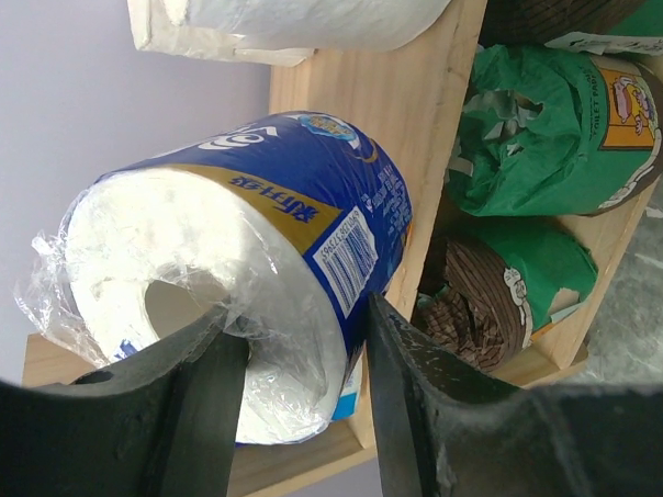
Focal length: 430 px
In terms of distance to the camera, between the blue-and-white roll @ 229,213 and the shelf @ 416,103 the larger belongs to the shelf.
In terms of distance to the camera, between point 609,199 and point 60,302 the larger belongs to point 609,199.
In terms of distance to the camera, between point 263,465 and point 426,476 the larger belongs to point 263,465.
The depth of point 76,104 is 30.8 cm.
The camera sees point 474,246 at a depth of 32.0 cm.
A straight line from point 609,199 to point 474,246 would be 9.5 cm long.
